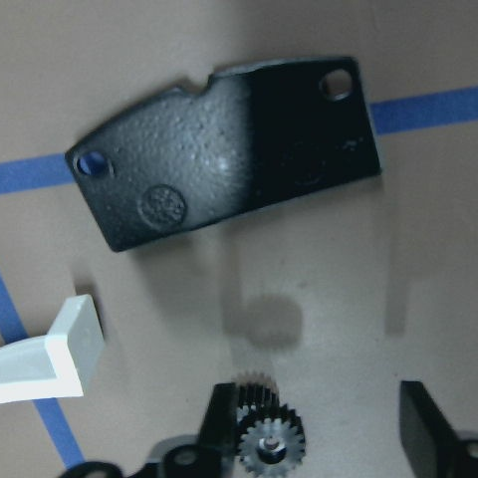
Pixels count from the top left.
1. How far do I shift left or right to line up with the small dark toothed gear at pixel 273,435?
Left: 0.016 m
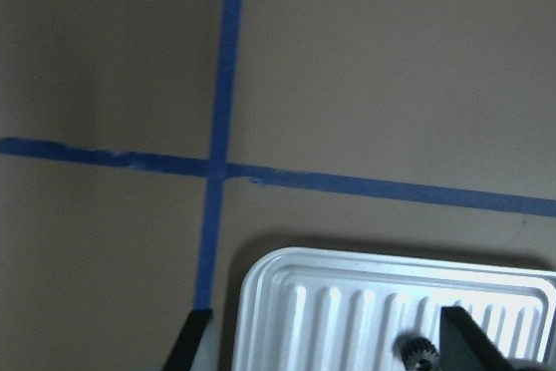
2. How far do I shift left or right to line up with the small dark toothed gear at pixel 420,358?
Right: 0.062 m
